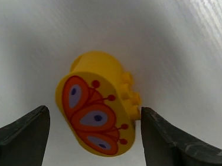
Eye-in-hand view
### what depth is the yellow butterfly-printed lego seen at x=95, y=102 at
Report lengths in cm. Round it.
I'd say 13 centimeters.

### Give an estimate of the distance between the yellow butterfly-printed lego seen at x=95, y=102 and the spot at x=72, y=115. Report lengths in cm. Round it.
About 2 centimeters.

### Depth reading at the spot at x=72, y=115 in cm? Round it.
It's 14 centimeters away.

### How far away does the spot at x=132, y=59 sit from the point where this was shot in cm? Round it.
About 15 centimeters from the camera.

